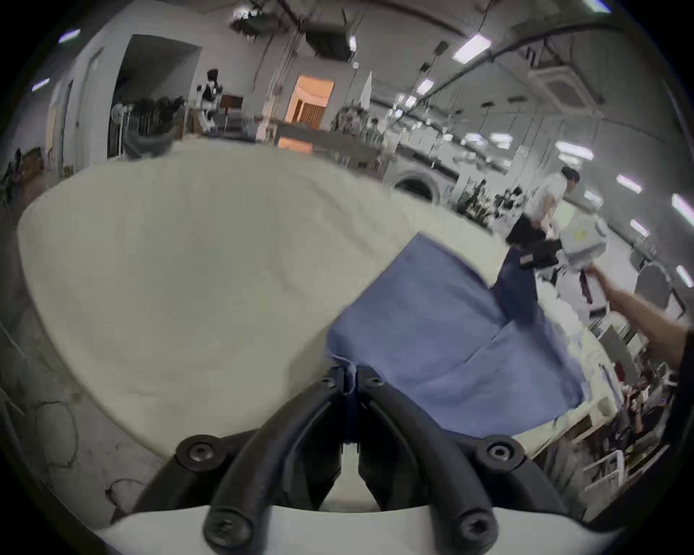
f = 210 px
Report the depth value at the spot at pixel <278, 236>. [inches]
10.2 in
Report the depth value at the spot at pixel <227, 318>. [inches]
6.1 in
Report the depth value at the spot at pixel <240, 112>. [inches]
144.2 in
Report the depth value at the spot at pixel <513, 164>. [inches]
179.2 in
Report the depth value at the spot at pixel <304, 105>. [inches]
183.7 in
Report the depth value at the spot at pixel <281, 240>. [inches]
10.0 in
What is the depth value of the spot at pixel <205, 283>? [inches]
6.5 in
